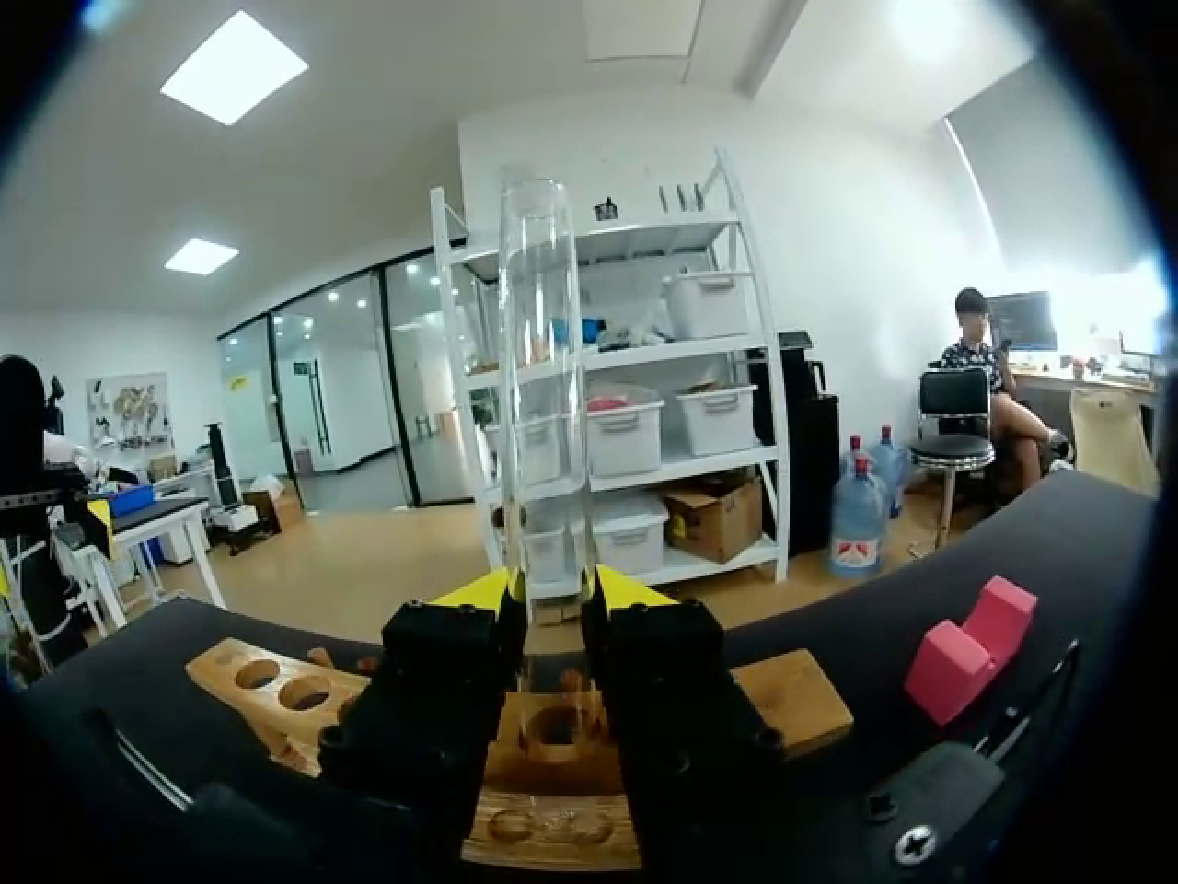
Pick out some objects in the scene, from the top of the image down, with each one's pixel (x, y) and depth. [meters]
1. white metal shelf: [669, 234]; 1.373 m
2. white plastic storage bin: [698, 306]; 1.245 m
3. white metal shelf: [593, 360]; 1.298 m
4. black speaker: [812, 415]; 1.385 m
5. white plastic storage bin: [720, 420]; 1.294 m
6. white plastic storage bin: [621, 441]; 1.270 m
7. white plastic storage bin: [540, 452]; 0.102 m
8. blue water jug: [888, 459]; 1.383 m
9. white metal shelf: [676, 465]; 1.300 m
10. blue water jug: [860, 511]; 1.135 m
11. cardboard box: [284, 511]; 2.953 m
12. cardboard box: [718, 518]; 1.300 m
13. white plastic storage bin: [628, 531]; 1.352 m
14. white metal shelf: [680, 564]; 1.389 m

